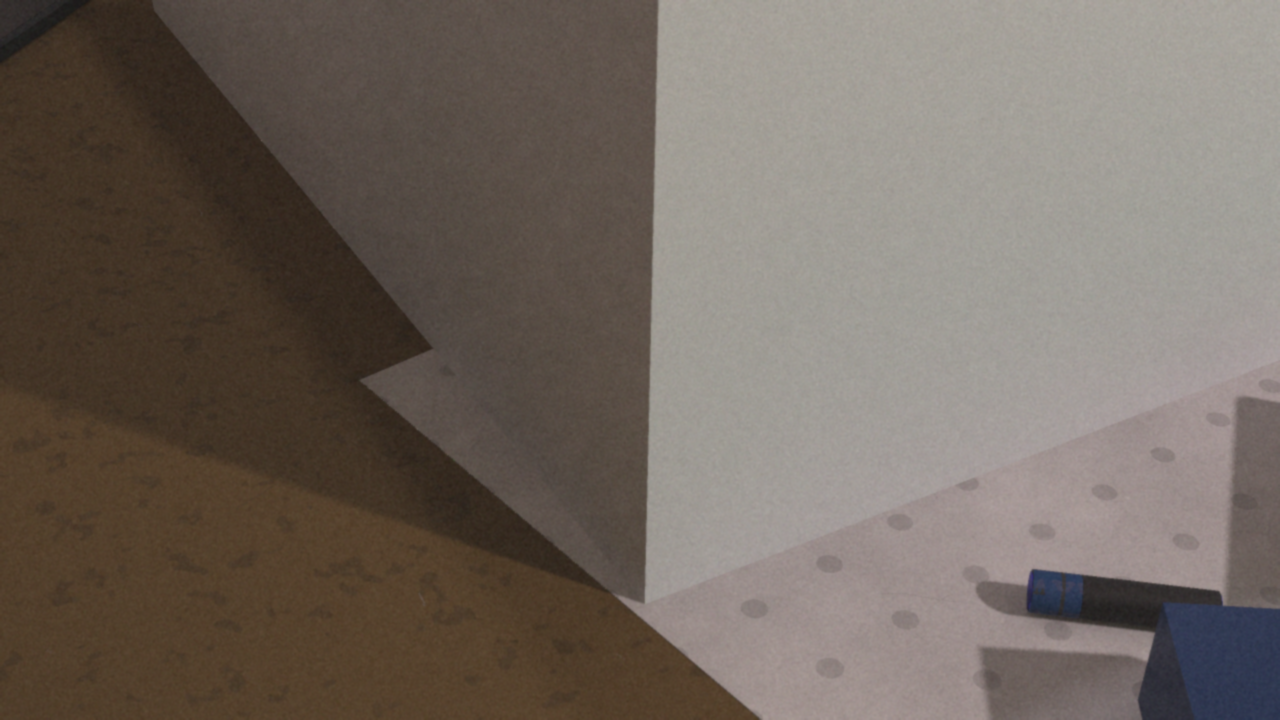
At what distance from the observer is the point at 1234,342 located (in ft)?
1.580

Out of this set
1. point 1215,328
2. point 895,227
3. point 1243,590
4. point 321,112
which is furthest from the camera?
point 321,112

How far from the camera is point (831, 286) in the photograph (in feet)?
1.265

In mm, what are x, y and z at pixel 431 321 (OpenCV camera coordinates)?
(-60, -11, 492)

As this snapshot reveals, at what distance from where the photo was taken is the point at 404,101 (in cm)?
46.0

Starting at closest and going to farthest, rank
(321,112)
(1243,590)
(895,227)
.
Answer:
(895,227) → (1243,590) → (321,112)

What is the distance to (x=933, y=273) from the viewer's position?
401 mm

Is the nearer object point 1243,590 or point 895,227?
point 895,227

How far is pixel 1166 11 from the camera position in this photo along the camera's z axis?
0.395m

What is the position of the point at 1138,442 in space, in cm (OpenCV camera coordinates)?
(13.6, 2.3, 46.5)

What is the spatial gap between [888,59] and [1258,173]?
14.1 cm

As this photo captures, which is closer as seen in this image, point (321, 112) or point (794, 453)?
point (794, 453)

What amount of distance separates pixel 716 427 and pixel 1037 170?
0.320 ft

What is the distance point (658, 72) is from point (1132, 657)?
7.11 inches

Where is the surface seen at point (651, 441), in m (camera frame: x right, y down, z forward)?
(0.003, 0.018, 0.382)

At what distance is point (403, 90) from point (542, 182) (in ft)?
0.273

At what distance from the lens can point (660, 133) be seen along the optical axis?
13.30 inches

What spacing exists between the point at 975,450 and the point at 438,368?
6.04 inches

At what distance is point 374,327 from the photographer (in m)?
0.506

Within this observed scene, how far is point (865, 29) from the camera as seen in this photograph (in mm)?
351

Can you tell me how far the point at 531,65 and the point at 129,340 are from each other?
18.2 centimetres

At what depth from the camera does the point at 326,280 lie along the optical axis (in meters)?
0.527
